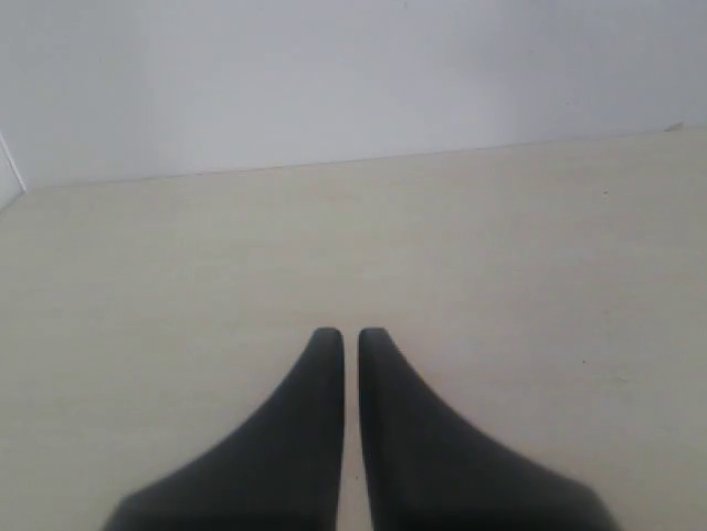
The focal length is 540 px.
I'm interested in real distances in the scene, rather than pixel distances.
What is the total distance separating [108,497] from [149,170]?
415 millimetres

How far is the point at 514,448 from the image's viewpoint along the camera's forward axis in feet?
0.988

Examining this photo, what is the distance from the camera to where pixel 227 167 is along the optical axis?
0.633 metres

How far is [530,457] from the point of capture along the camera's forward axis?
296 millimetres

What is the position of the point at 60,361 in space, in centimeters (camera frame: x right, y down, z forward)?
(-20.7, 8.5, 39.0)

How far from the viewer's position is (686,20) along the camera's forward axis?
576 millimetres

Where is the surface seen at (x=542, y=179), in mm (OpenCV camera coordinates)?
(201, -64, 573)

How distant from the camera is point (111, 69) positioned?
566 mm

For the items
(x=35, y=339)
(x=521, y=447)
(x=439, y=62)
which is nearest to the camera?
(x=521, y=447)

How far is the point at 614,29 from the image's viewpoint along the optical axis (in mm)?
580

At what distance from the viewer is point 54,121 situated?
0.597 m

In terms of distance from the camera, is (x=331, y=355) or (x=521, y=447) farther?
(x=521, y=447)

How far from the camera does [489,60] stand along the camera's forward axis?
23.07 inches

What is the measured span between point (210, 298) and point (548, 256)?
0.917 ft

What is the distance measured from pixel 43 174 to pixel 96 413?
15.46 inches

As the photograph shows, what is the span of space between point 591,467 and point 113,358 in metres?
0.312

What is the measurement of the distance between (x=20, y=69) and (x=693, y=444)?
2.148 ft

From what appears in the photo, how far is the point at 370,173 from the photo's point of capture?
24.45 inches

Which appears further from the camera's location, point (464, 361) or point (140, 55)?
point (140, 55)

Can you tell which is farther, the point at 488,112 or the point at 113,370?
the point at 488,112

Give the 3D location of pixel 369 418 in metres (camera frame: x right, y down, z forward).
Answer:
(0.003, 0.029, 0.088)

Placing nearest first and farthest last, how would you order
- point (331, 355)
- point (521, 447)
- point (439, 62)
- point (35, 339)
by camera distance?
1. point (331, 355)
2. point (521, 447)
3. point (35, 339)
4. point (439, 62)

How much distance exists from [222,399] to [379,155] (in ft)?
1.213
